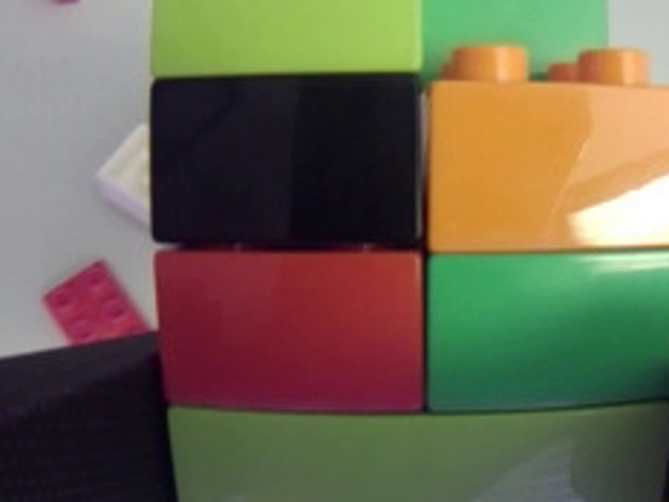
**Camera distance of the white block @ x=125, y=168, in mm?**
I'd say 248mm.

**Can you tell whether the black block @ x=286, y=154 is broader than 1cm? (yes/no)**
yes

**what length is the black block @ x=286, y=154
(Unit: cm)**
I'd guess 3.3cm.

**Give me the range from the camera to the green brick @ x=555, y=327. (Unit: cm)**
It's roughly 7.9cm from the lens.

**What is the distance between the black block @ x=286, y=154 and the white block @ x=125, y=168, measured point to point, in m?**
~0.202m

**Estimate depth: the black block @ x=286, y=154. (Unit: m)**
Its depth is about 0.078m.

